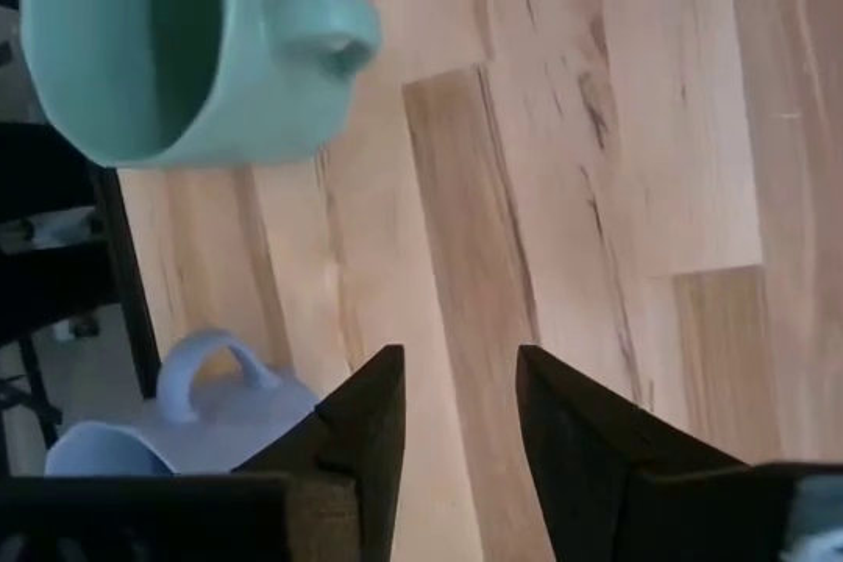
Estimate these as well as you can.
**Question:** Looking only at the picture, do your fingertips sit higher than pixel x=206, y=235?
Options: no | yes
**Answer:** no

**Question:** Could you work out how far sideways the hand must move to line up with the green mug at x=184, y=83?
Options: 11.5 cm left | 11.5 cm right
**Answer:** 11.5 cm left

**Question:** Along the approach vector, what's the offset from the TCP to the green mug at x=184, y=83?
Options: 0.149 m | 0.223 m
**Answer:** 0.149 m

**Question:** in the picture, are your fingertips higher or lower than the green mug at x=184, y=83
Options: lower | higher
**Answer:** lower

